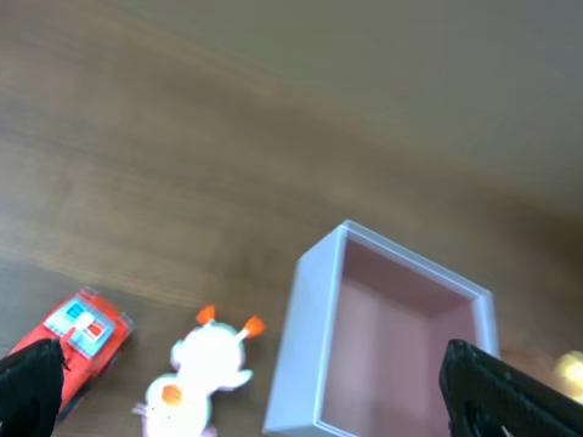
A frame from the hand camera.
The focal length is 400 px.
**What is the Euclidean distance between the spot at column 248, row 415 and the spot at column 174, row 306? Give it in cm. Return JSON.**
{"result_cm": 12}

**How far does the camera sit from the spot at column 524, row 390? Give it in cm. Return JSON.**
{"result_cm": 7}

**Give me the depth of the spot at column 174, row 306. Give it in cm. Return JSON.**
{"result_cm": 37}

